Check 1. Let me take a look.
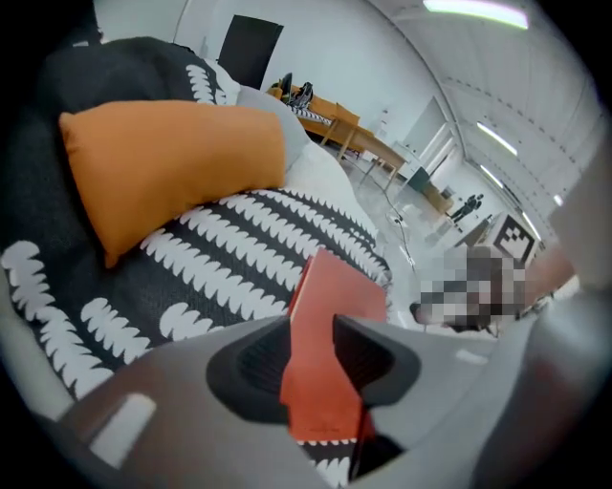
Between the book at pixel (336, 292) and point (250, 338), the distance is 15.6 cm.
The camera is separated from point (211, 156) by 15.6 cm.
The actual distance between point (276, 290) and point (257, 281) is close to 3.0 cm.
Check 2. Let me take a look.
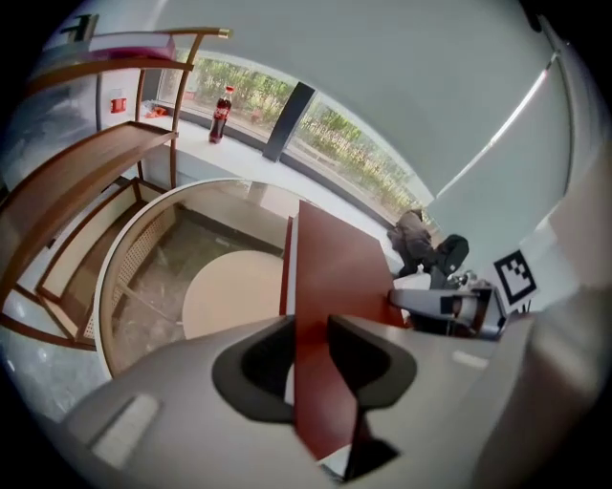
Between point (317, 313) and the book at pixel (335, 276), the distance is 4.1 cm.
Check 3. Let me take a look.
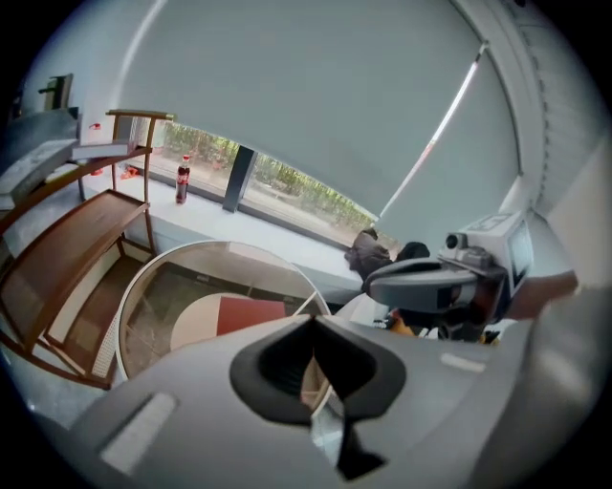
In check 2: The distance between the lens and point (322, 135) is 62.9 cm.
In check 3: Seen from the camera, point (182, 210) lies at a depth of 55.0 cm.
